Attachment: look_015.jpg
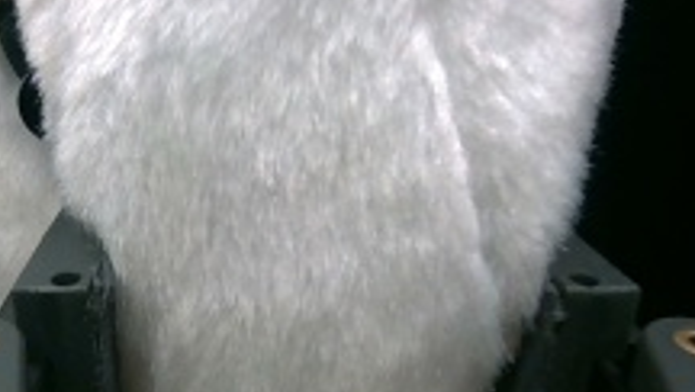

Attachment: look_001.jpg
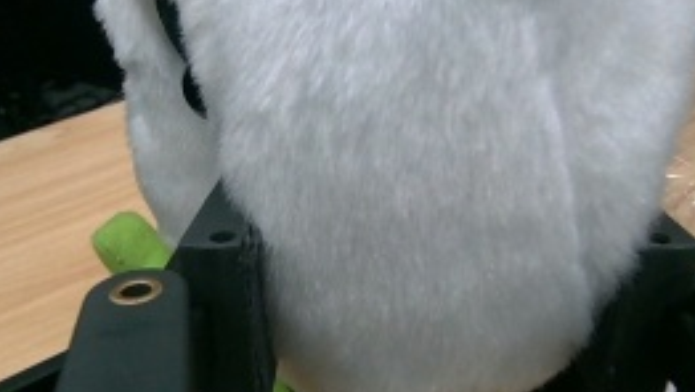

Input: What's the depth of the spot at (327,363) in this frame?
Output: The camera is 8.5cm from the spot at (327,363).
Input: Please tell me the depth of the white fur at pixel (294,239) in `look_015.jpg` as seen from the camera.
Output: It's roughly 7.6cm from the lens.
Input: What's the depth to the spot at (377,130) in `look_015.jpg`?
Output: Close to 7.5cm.
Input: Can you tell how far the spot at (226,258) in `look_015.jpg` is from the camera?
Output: I'd say 7.7cm.
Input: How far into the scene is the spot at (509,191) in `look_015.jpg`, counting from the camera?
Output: Roughly 7.8cm.
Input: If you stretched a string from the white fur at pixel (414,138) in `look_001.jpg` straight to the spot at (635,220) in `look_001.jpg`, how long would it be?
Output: Somewhere around 3.2cm.
